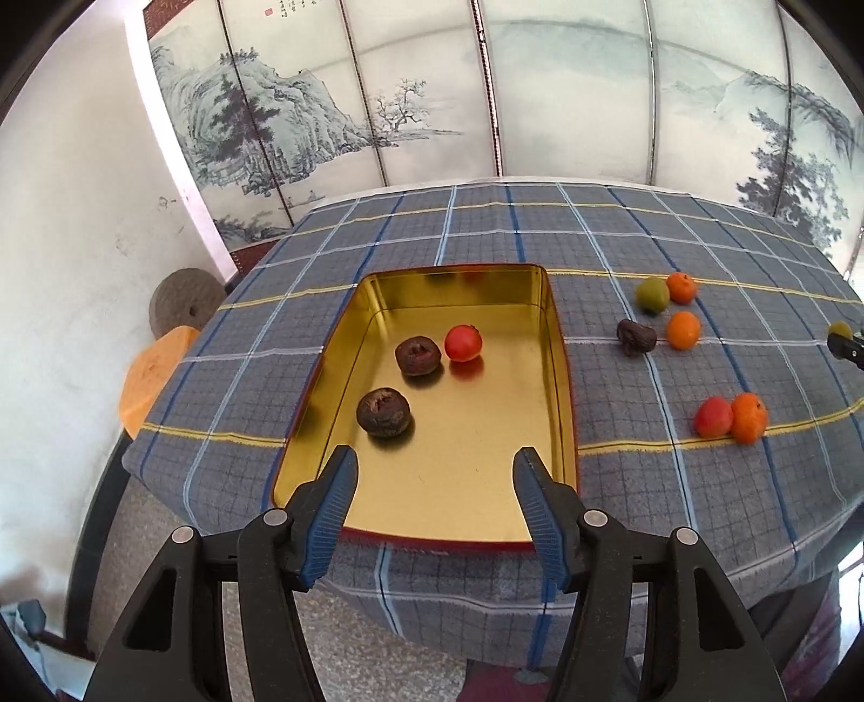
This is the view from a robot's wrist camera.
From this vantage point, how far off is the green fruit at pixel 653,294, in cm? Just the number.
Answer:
26.8
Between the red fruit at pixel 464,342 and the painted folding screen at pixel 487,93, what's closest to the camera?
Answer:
red fruit
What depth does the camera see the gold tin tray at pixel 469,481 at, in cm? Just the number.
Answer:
21.3
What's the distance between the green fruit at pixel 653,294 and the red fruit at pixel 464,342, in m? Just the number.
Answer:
0.197
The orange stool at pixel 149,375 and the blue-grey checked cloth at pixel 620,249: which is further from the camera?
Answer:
orange stool
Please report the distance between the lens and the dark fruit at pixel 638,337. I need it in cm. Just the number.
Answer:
23.6
